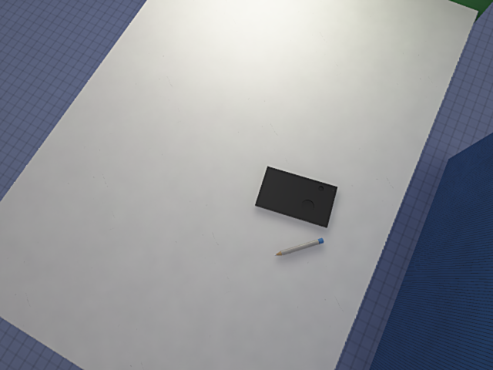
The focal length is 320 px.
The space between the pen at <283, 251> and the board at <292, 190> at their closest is 2 centimetres.
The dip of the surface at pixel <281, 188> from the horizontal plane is 0 deg.
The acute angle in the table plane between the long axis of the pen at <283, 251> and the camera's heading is 78 deg.
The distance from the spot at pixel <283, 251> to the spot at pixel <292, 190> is 12 centimetres.
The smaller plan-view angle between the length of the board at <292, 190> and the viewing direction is 68 deg.
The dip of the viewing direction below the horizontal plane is 74 deg.
